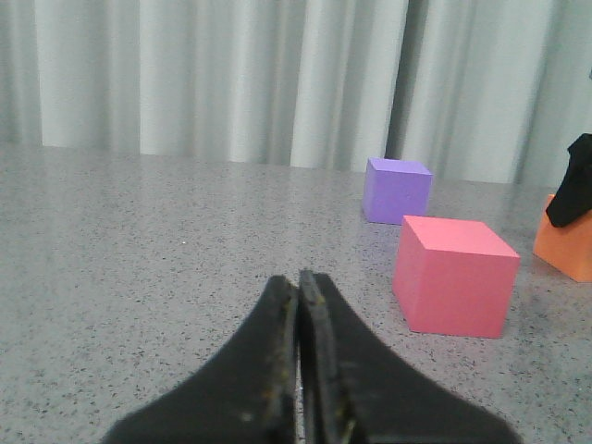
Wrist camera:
Input: How much jaw opening does the pinkish-red cube @ (455, 267) require?
Output: Close to 8.2 centimeters.
Input: Is the pinkish-red cube @ (455, 267) or the orange cube @ (564, 247) the nearer one?
Output: The pinkish-red cube, it seems.
